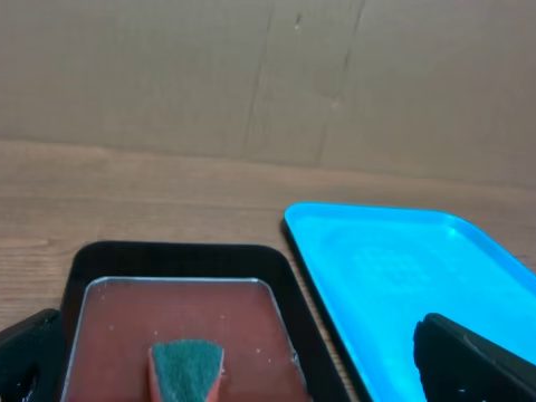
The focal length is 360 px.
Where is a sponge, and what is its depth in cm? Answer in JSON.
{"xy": [184, 361], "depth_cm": 24.5}
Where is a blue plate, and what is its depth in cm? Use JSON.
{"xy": [402, 264], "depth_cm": 44.2}
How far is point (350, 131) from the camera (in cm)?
65.0
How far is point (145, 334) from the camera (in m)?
0.288
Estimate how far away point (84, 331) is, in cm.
27.9
